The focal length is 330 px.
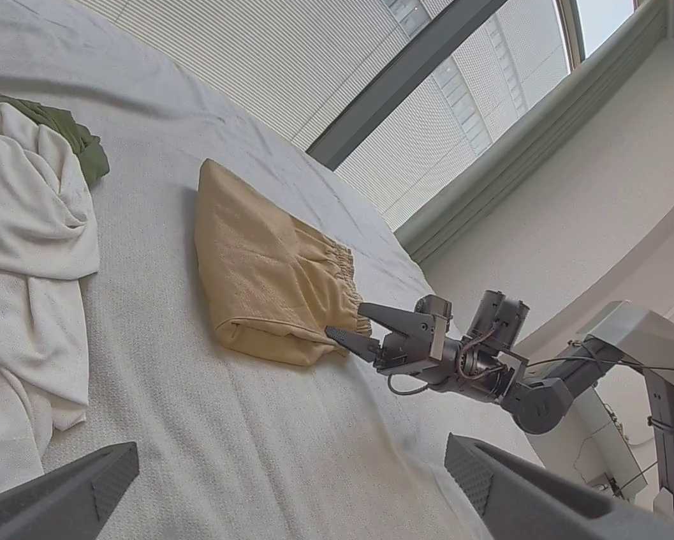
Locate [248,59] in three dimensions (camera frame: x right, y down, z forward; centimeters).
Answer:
(-29.8, -76.9, 105.0)

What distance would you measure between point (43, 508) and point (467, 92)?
6.157 feet

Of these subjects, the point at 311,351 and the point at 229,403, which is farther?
the point at 311,351

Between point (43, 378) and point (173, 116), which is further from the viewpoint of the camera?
point (173, 116)

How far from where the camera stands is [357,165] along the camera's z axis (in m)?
1.565

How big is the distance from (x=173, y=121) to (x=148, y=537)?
567 mm

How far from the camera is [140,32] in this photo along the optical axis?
79.2 centimetres

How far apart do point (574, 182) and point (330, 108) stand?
1.602m

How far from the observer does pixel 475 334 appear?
0.362 metres

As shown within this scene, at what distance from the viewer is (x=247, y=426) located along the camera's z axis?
22.9cm

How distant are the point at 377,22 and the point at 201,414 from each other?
4.942ft

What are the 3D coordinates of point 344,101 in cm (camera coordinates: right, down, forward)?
(4.9, -75.1, 139.3)

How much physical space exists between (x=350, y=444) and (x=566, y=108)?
7.414 ft

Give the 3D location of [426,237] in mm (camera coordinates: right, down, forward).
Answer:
(549, -197, 2022)

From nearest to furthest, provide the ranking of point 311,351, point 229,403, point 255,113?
point 229,403
point 311,351
point 255,113

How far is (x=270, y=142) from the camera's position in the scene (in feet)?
3.047

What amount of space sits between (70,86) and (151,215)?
22.9 centimetres

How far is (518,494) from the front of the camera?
0.060 metres

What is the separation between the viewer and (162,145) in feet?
1.328

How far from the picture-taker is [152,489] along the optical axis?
14.4 centimetres

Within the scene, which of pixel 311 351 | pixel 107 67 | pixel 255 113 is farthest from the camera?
pixel 255 113

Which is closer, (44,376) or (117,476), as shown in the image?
(117,476)

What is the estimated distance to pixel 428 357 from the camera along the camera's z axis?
1.025ft
